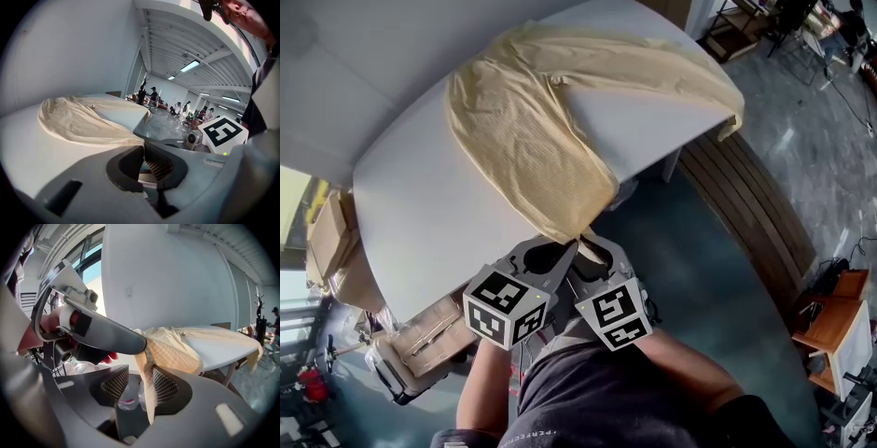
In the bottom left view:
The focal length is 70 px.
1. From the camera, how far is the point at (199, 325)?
70.6 cm.
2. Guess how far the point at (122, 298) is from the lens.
76.5 cm.
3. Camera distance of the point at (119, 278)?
69.5 cm.
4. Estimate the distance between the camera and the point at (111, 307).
80.6 cm.
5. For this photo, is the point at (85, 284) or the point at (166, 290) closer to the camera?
The point at (166, 290).
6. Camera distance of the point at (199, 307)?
65.4 cm.
